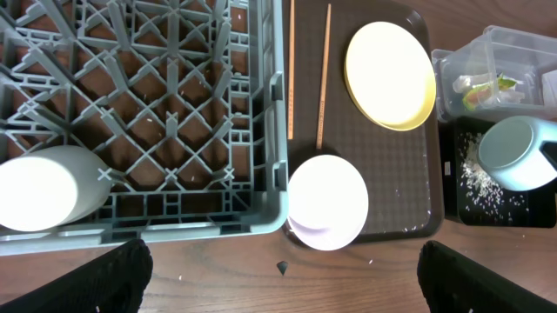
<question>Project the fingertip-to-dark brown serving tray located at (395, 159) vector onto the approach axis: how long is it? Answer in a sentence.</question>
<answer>Along the tool axis, the dark brown serving tray located at (395, 159) sits beyond the tool tip by 345 mm.</answer>
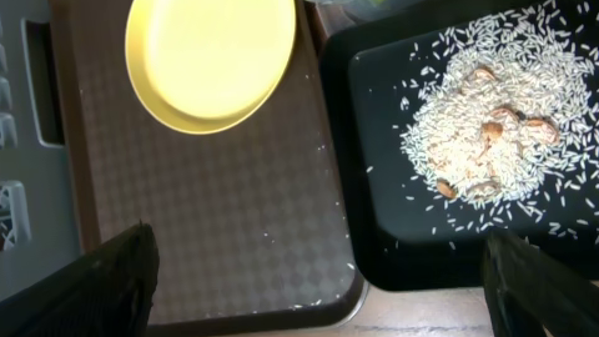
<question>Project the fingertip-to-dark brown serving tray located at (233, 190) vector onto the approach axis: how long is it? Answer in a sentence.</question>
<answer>Along the tool axis, the dark brown serving tray located at (233, 190) sits beyond the tool tip by 231 mm.</answer>
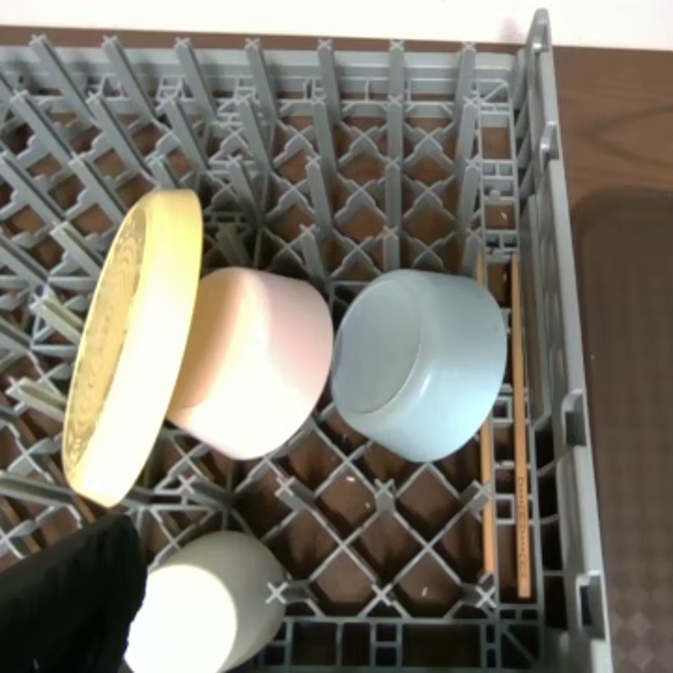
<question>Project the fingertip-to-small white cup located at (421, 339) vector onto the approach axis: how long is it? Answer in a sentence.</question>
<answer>Along the tool axis, the small white cup located at (421, 339) sits beyond the tool tip by 222 mm.</answer>
